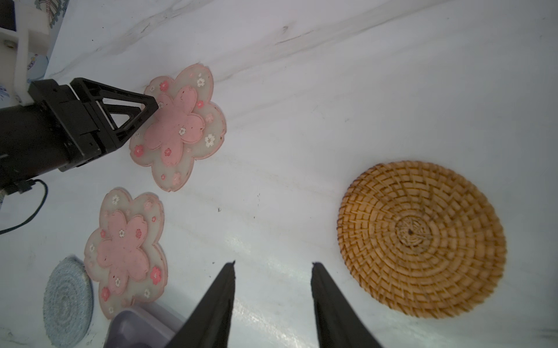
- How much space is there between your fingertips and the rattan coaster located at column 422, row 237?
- 12.1 centimeters
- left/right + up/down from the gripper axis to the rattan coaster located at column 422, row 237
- 11.0 centimeters right and 2.1 centimeters down
